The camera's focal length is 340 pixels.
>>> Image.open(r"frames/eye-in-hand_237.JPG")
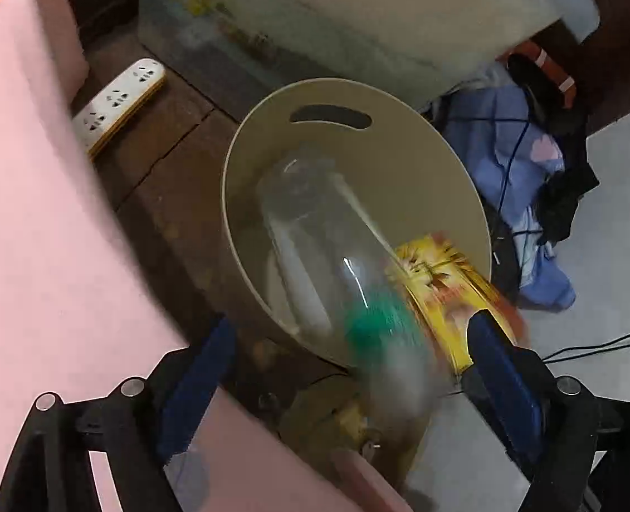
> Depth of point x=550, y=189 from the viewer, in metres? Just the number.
0.548
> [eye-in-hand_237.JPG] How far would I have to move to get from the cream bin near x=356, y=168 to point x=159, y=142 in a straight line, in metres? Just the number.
0.252
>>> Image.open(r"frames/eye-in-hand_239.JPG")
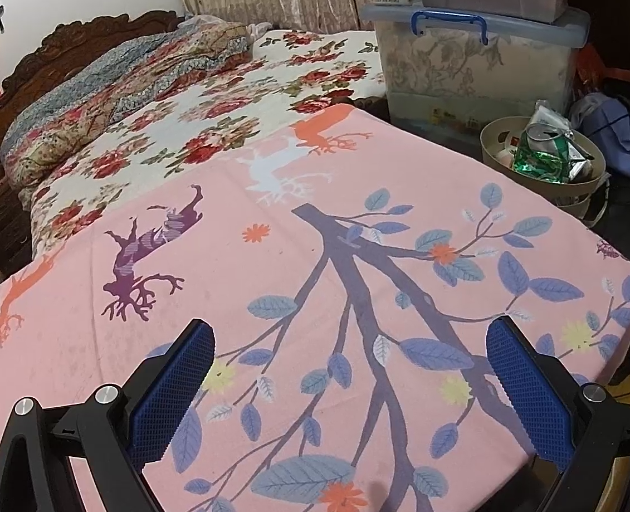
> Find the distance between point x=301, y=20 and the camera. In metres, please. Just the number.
1.480
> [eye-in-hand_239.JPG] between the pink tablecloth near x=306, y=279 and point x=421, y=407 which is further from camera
pink tablecloth near x=306, y=279
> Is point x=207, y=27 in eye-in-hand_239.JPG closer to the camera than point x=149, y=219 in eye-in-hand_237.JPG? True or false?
False
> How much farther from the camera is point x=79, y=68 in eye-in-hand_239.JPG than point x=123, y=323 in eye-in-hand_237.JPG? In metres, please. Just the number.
1.449
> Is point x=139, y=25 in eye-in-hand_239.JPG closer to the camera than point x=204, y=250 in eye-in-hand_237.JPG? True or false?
False
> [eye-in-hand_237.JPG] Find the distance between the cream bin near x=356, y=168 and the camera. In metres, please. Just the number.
0.318
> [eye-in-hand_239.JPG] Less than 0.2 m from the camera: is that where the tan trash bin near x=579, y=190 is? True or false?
False
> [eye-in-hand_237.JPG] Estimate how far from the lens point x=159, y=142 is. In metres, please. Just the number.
0.381
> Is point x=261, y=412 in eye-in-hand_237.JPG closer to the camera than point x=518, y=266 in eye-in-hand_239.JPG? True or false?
False
